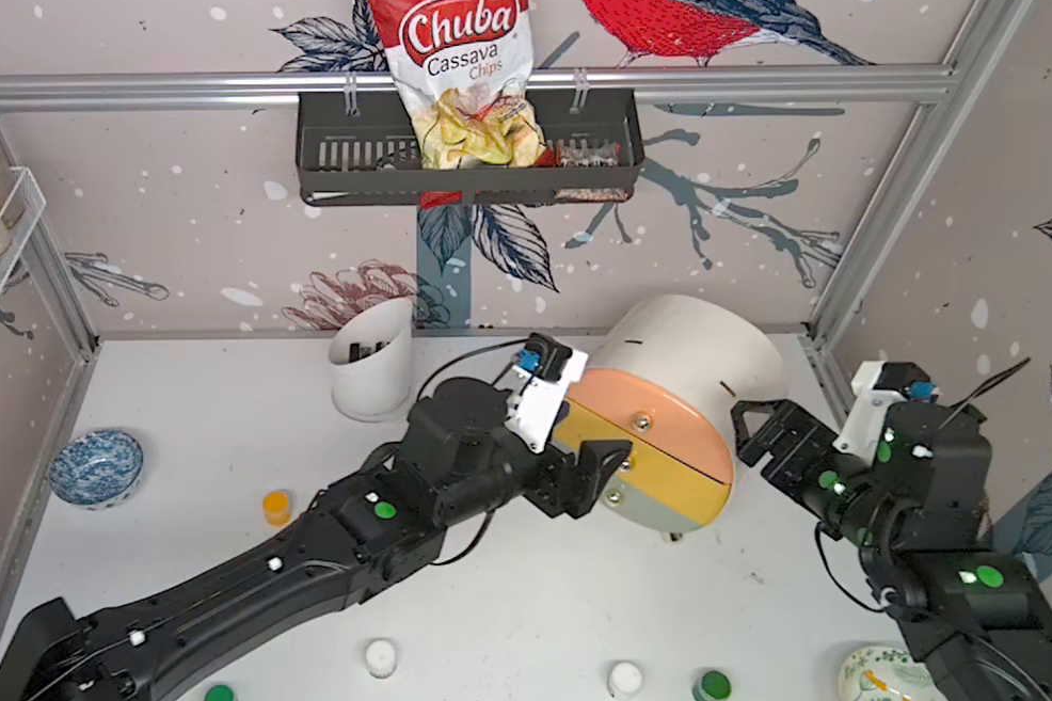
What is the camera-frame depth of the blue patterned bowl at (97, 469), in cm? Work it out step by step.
Opposite edges: (97, 430), (97, 508)
Physical size ≈ 10.4 cm
Size in pixels = 508 - 430 = 78 px
Focal length ≈ 780 px
Depth = focal length * physical size / size in pixels = 780 * 10.4 / 78 = 104.0 cm
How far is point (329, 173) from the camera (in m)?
0.94
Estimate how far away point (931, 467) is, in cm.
52.6
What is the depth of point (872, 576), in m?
0.56
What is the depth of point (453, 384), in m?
0.58
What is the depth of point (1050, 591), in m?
0.84
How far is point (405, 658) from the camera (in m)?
0.89
